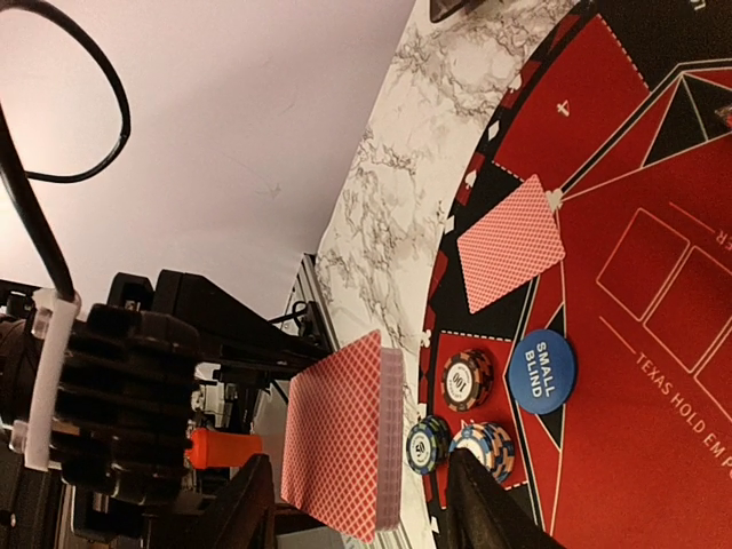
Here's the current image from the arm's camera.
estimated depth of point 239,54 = 0.480 meters
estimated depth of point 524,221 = 0.239 meters
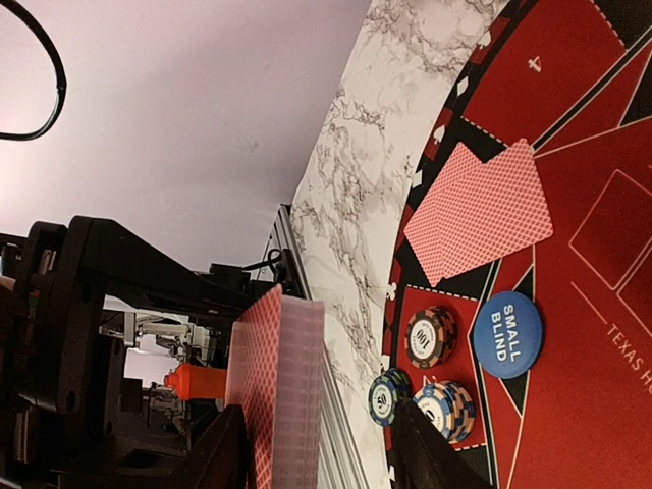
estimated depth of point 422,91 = 0.288 meters
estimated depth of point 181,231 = 0.667 meters
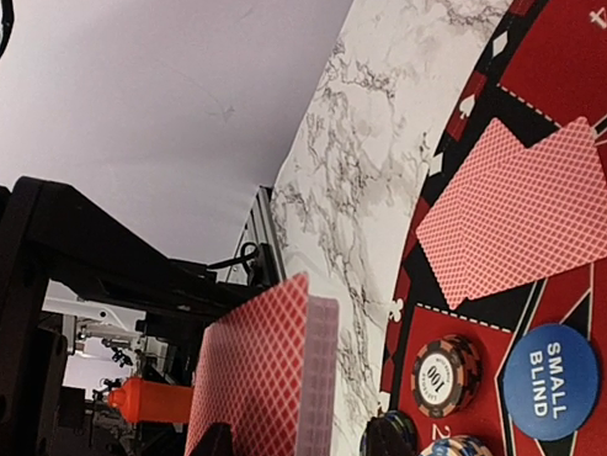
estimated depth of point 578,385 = 0.133 meters
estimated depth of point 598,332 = 0.134 meters
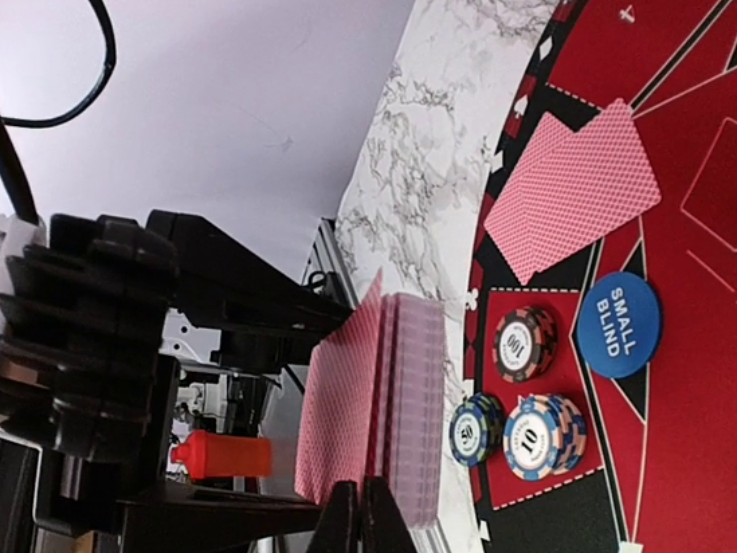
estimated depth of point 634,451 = 0.172 meters
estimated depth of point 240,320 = 0.174 meters
